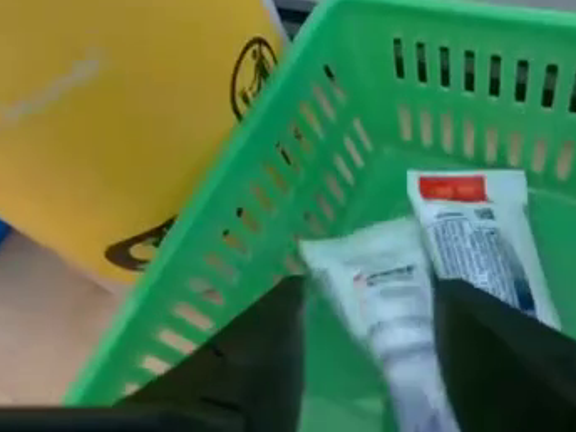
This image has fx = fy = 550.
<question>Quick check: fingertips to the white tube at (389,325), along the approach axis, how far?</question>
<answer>1.1 centimeters</answer>
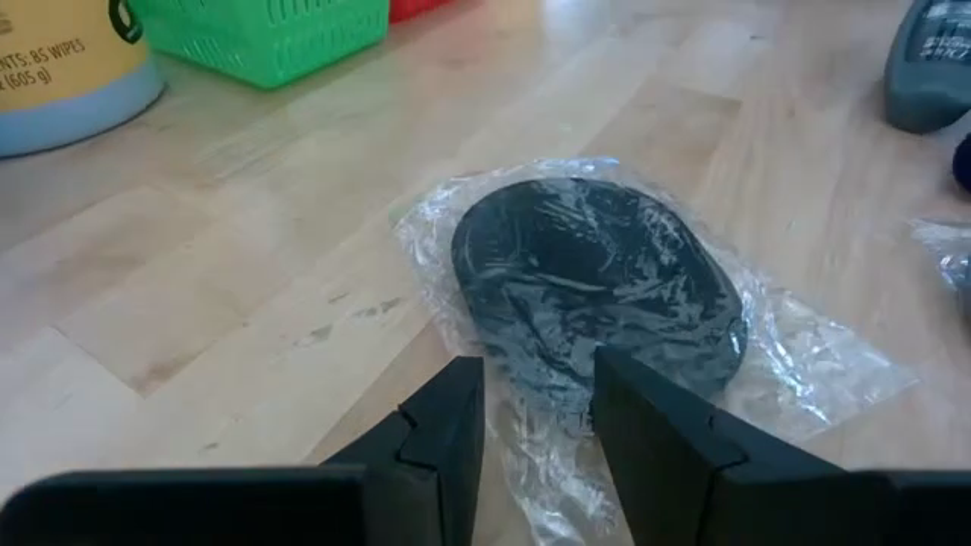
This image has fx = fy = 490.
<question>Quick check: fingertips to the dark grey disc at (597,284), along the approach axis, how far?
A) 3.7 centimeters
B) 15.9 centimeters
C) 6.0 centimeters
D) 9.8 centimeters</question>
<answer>A</answer>
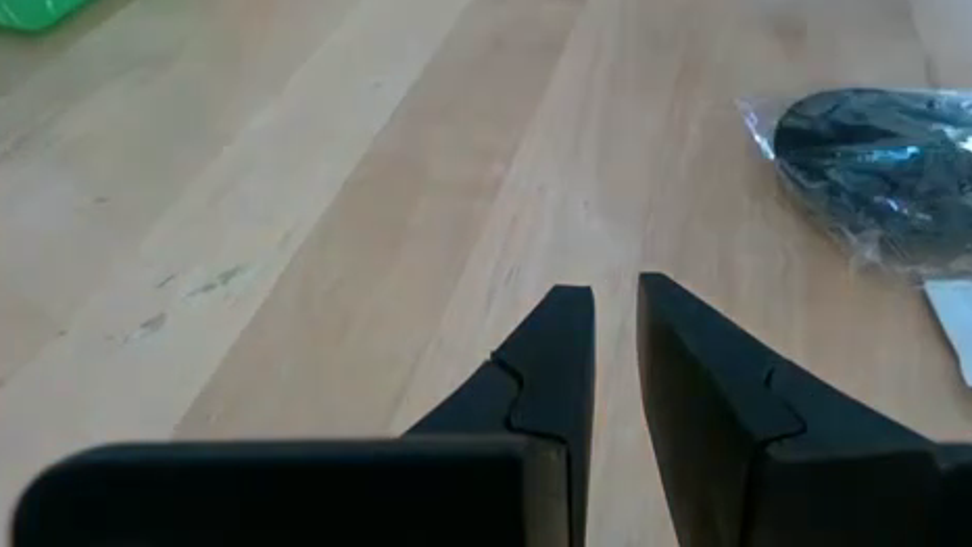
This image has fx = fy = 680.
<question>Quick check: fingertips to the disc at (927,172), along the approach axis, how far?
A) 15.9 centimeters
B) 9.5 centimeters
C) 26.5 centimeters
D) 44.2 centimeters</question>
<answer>B</answer>
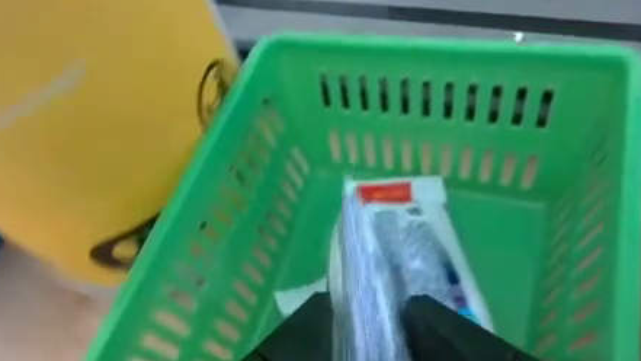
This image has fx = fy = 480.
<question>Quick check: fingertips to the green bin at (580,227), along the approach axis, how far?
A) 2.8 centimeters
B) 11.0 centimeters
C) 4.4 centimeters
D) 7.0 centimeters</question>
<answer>A</answer>
